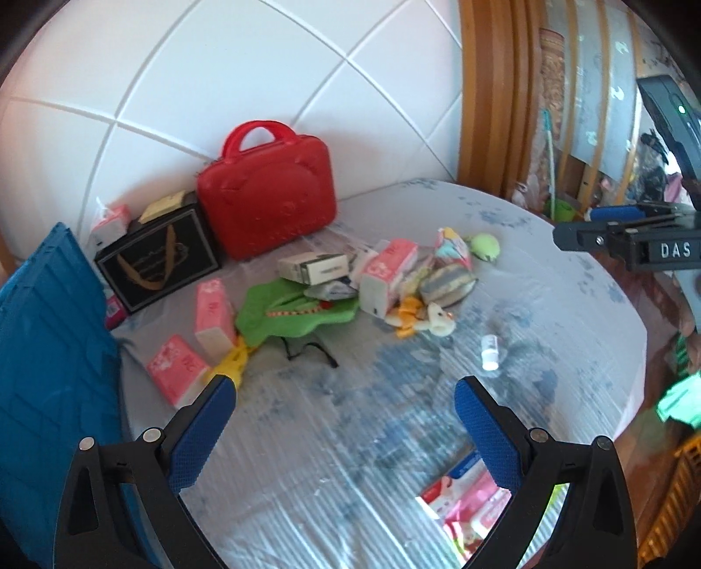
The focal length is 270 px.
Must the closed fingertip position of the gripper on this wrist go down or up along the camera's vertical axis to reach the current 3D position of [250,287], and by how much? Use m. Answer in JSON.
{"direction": "up", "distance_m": 0.059}

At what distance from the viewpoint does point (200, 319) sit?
0.364m

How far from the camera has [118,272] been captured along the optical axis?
43.5cm

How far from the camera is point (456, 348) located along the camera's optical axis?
1.304 feet

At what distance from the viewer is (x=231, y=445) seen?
1.021 feet

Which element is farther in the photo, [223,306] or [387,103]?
[387,103]

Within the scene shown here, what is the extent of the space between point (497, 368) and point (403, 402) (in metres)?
0.163

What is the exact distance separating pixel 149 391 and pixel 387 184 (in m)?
0.895

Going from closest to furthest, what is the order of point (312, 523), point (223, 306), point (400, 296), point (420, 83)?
point (312, 523), point (223, 306), point (400, 296), point (420, 83)

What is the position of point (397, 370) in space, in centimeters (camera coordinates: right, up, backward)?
(7.7, -10.6, -38.3)

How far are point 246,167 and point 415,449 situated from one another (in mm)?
559

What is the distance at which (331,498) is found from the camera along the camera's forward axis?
10.25 inches

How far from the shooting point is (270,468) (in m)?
0.289

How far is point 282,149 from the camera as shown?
48.6 cm

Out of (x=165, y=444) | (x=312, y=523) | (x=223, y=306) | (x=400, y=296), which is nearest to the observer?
(x=165, y=444)

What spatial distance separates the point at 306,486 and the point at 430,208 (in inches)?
28.66

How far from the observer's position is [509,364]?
0.363 metres

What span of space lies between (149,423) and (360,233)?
23.91 inches

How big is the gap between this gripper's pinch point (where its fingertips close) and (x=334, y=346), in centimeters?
29.5

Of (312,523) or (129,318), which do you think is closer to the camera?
(312,523)

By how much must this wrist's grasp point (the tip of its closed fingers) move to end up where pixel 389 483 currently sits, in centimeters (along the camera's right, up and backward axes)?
(5.4, -19.1, -13.8)

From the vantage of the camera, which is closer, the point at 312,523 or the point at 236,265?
the point at 312,523

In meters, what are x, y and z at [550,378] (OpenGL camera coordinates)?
(0.334, -0.130, -0.329)

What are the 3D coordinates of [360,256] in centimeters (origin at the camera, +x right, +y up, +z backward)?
(2.6, 7.2, -44.9)

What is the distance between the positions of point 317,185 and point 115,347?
21.97 inches

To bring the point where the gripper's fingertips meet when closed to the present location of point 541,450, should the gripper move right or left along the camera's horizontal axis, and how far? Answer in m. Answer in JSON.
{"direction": "right", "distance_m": 0.059}

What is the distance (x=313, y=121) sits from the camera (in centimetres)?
60.1
